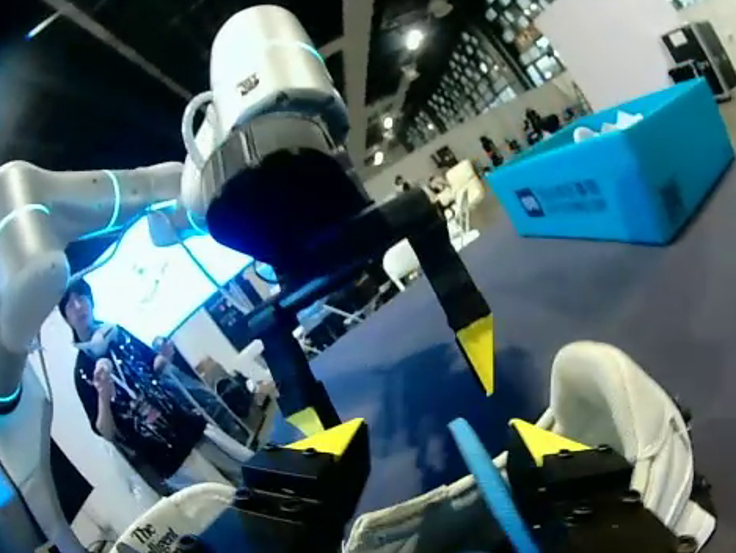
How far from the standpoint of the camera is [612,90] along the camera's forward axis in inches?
148.97

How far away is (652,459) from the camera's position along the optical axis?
0.196 feet

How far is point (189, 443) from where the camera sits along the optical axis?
1.148 metres

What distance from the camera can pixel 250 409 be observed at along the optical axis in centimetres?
339.3

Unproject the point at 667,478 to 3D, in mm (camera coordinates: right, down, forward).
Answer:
(91, 64, 56)

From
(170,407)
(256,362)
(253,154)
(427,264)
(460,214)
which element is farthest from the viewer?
(256,362)

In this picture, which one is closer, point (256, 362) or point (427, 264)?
point (427, 264)

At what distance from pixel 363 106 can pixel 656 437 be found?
7.983 meters

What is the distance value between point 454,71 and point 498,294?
7.938 metres

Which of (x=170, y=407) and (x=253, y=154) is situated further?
(x=170, y=407)

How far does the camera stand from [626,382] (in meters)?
0.071

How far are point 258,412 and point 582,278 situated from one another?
3770 millimetres

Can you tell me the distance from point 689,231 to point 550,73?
23.756 ft

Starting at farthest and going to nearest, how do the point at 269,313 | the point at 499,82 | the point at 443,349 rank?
the point at 499,82 → the point at 443,349 → the point at 269,313

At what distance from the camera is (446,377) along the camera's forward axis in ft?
1.181

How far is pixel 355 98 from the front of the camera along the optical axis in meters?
6.789

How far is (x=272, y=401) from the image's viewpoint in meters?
3.822

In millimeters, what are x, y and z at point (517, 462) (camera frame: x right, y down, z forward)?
(43, 57, 82)

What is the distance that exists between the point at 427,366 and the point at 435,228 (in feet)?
0.945

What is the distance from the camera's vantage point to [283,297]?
19.3 cm

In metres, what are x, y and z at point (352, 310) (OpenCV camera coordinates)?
(-0.133, 0.278, 2.755)

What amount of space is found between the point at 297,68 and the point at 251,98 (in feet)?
0.133

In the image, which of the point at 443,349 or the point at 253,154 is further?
the point at 443,349
